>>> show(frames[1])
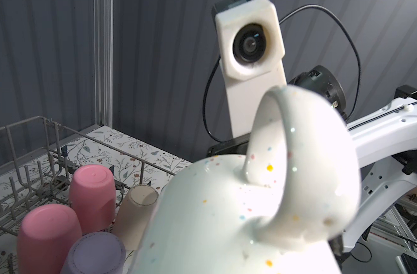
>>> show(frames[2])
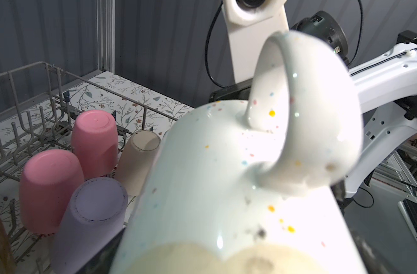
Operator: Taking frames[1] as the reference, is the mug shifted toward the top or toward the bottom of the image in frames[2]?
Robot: toward the top
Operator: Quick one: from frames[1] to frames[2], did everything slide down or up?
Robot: up
